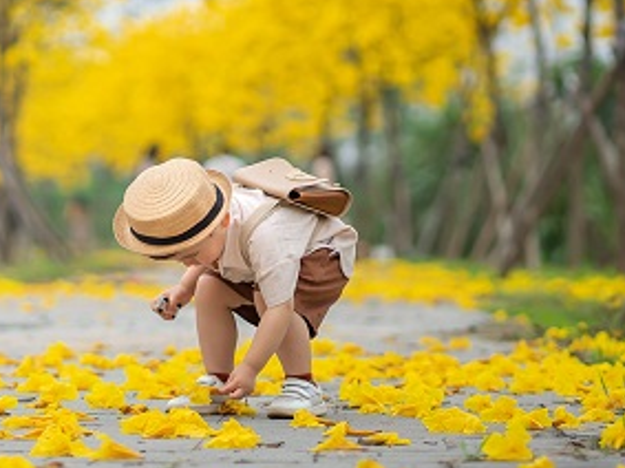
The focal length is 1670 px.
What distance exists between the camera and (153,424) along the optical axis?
17.0 feet

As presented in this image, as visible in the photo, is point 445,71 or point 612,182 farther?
point 445,71

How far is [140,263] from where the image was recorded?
29.4 metres

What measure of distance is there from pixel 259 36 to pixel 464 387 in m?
23.8

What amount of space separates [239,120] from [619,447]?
108 ft

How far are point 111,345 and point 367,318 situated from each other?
298 centimetres

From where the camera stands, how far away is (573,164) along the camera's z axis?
1648 cm

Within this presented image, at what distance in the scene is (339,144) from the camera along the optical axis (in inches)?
1679

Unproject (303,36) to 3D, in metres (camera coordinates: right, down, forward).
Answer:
(-0.15, -3.38, 28.52)

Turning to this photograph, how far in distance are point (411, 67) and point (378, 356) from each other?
17.9 metres

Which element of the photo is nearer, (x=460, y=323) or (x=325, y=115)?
(x=460, y=323)

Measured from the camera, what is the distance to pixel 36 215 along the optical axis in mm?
23537

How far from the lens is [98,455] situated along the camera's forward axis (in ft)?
15.4

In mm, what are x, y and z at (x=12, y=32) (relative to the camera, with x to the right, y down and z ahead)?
(-4580, -3082, 25262)

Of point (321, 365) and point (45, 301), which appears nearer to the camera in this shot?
point (321, 365)

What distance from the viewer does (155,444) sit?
5.10m

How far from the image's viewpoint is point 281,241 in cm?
591

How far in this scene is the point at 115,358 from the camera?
818cm

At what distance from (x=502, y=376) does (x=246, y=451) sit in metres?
2.46

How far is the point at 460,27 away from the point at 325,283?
17.9 m

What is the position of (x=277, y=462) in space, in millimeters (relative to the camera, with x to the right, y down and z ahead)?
(-100, 643, 4714)

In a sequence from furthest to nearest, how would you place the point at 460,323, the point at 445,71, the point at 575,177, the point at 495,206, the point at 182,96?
the point at 182,96
the point at 445,71
the point at 495,206
the point at 575,177
the point at 460,323

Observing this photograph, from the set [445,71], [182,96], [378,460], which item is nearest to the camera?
[378,460]
